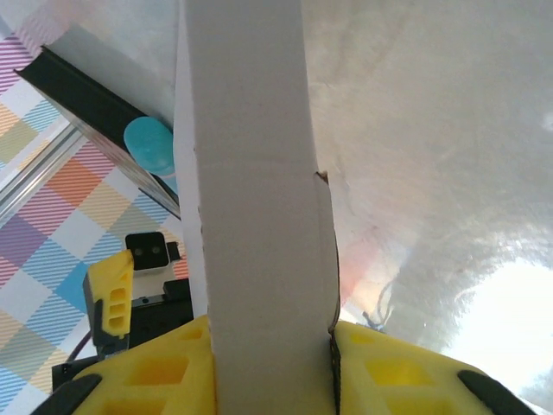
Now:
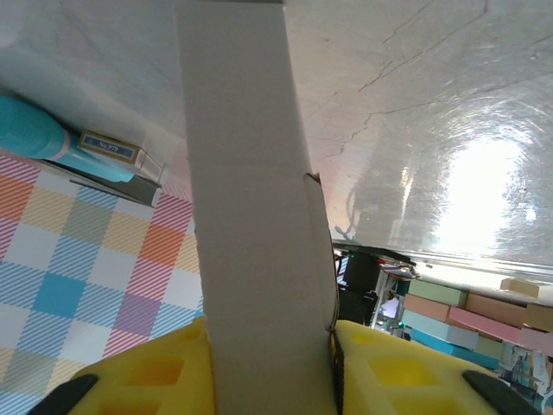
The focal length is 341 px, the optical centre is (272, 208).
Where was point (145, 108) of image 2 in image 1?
hidden
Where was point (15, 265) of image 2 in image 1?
[57, 246]
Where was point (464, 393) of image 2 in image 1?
on the gripper
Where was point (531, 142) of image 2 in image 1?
out of view
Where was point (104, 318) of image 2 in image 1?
hidden
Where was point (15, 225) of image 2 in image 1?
[72, 209]
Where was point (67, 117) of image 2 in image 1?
hidden
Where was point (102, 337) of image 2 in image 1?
hidden
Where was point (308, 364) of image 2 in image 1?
moved
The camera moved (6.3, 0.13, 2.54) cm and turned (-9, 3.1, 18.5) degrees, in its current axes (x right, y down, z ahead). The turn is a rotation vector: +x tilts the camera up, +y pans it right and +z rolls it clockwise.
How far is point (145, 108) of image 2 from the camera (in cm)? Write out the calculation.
Match in image 1: hidden, so can't triangulate
Estimated depth ≈ 21.0 cm
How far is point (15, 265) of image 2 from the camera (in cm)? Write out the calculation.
Match in image 1: (57, 246)
Lens distortion: small
Corrected for the turn = (57, 246) rotated by (9, -3.1, -18.5) degrees = (51, 264)
Parallax in x = 51 - 15 = 36 px
Pixels from centre = 51 - 272 = -221 px
Depth = (focal length × move right - pixels from centre × move ahead) / parallax = (341 × 6.3 - (-221) × 2.54) / 36 = (2148.3 - (-561.34)) / 36 = 2709.64 / 36 = 75.3 cm
